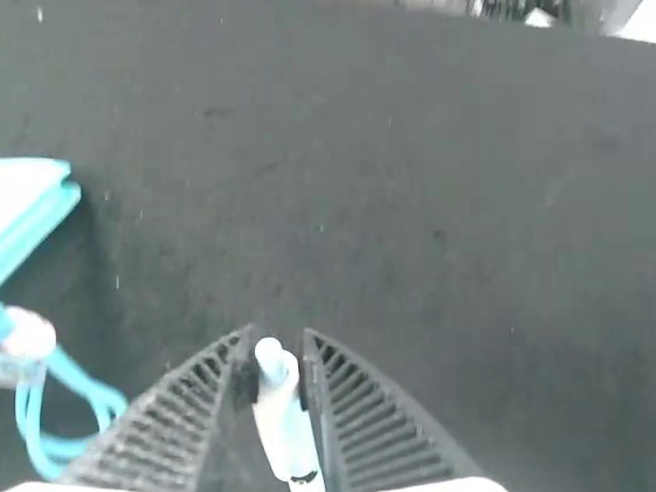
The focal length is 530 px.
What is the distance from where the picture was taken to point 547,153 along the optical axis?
333 mm

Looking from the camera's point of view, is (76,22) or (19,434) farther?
(76,22)

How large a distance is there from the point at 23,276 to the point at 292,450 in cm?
22.6

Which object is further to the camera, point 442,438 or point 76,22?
point 76,22

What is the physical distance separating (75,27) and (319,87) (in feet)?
0.575

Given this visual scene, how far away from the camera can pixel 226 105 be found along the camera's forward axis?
0.339 m

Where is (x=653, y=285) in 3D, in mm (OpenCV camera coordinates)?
(180, 22, 303)

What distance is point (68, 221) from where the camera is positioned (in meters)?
0.303

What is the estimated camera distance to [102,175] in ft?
1.034

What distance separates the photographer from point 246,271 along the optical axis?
296 millimetres

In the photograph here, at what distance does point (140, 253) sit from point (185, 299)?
0.039 meters

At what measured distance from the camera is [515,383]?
280 mm

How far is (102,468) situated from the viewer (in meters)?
0.081

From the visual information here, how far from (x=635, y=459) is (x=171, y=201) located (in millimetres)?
281

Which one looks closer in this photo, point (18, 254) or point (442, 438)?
point (442, 438)

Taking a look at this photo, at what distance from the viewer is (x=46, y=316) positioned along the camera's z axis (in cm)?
28.1

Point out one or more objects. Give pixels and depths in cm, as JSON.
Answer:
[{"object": "pen", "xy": [289, 441], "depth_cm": 13.2}]

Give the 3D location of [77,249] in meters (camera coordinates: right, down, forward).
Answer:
(-0.142, 0.002, 0.296)
